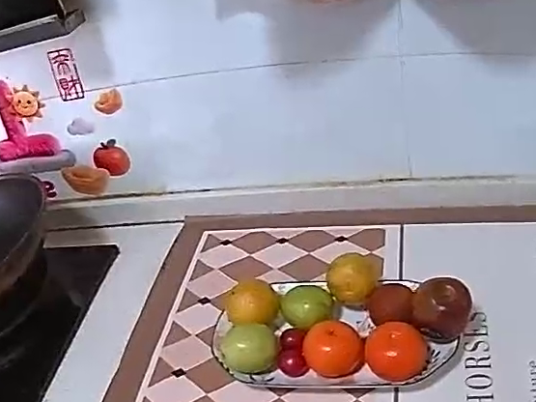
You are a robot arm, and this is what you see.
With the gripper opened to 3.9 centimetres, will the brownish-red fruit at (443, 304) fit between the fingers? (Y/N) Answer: N
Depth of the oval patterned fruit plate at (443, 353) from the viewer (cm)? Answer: 63.2 centimetres
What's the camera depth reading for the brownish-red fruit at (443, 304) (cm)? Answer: 60.2 centimetres
